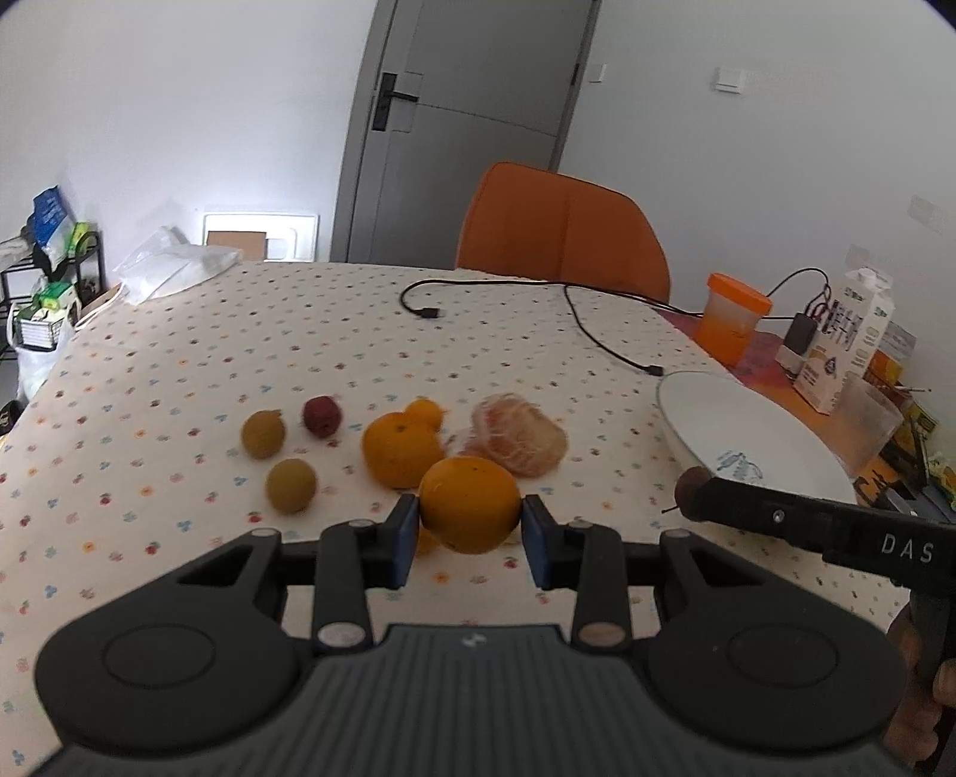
Would you say the dark red fruit is wider than 1.1 centimetres? Answer in JSON.
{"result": true}
depth of the table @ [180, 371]
In cm, please. Answer in JSON.
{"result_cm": 27.3}
Tell me the distance between the camera and the dark red fruit. In cm, please. Answer in JSON.
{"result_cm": 24.8}
